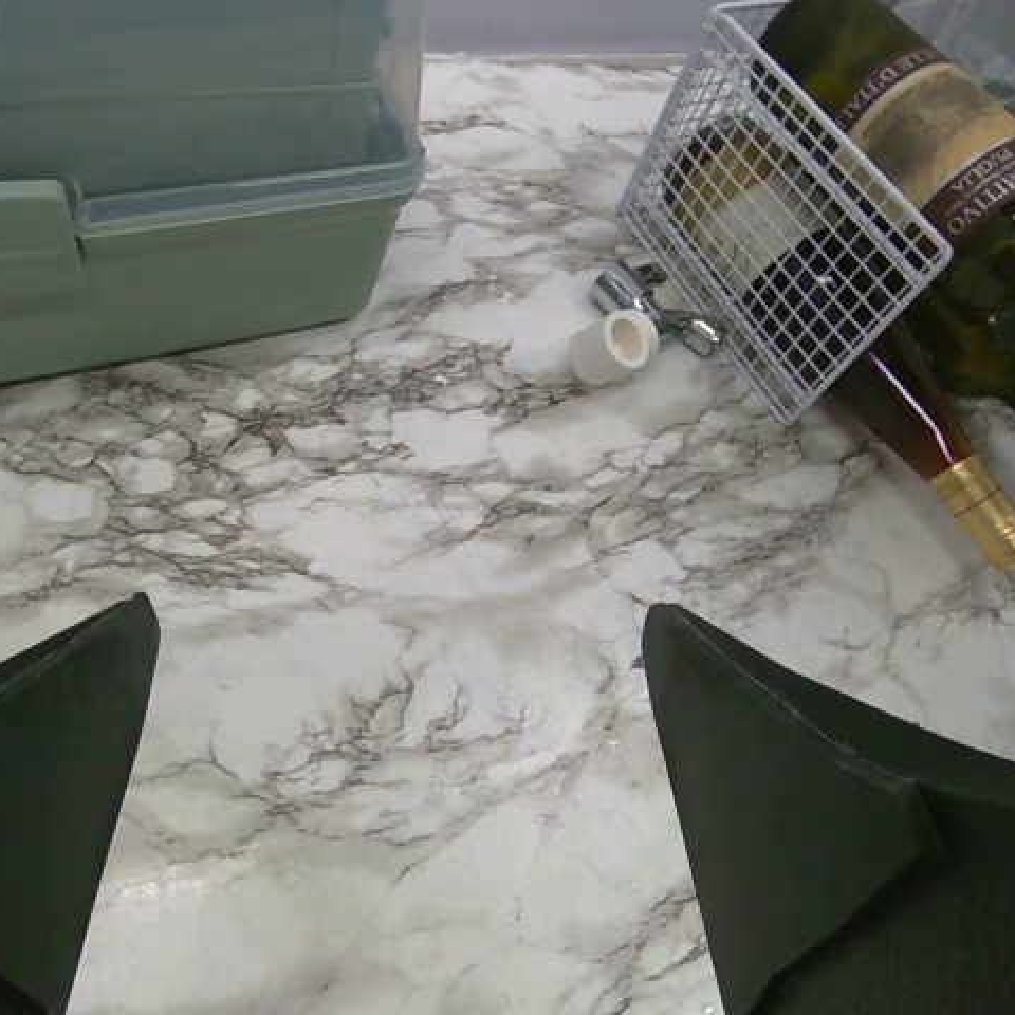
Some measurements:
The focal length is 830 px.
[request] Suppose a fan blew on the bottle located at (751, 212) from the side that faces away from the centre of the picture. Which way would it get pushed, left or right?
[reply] left
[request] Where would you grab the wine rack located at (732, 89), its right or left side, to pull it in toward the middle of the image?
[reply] left
